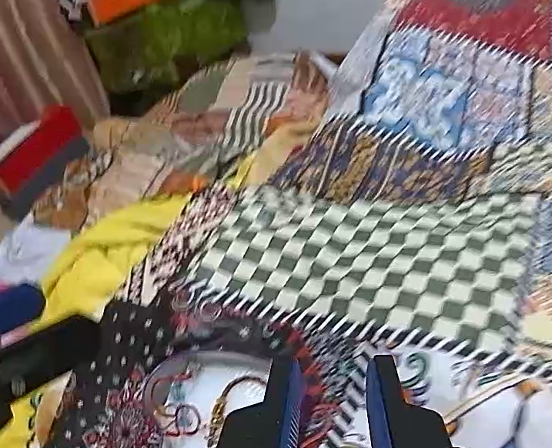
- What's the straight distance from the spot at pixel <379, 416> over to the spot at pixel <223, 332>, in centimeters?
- 25 centimeters
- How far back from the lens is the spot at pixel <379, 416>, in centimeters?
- 10 centimeters
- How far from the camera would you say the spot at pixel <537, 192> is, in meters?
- 0.37 meters
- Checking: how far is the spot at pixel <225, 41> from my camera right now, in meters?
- 1.66 meters
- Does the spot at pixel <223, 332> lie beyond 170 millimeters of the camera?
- yes
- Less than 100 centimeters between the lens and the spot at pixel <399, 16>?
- yes
